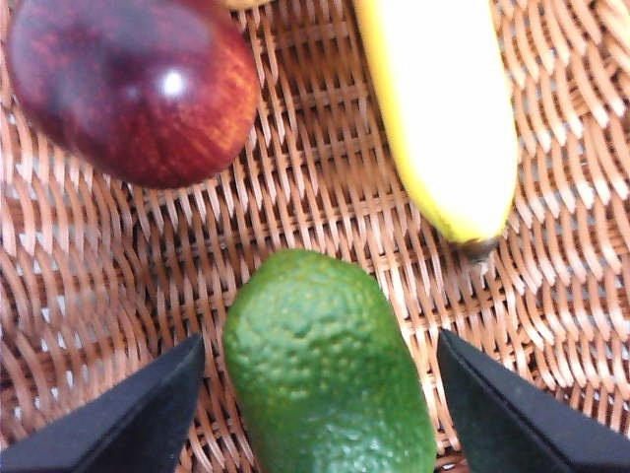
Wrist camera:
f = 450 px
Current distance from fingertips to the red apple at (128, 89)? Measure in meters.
0.083 meters
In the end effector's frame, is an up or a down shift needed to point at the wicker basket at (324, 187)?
Up
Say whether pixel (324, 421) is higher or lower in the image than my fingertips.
Lower
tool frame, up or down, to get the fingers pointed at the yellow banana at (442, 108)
Up
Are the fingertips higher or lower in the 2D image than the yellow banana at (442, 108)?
Lower
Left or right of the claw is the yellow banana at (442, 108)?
Right
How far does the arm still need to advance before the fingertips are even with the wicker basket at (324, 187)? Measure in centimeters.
6.1 centimeters
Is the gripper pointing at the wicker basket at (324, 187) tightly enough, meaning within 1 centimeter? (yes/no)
No
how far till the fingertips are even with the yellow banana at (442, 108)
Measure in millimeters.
33 millimeters
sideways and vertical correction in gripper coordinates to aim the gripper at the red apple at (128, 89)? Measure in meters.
0.049 meters to the left; 0.066 meters up
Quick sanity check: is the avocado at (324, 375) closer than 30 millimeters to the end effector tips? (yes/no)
Yes
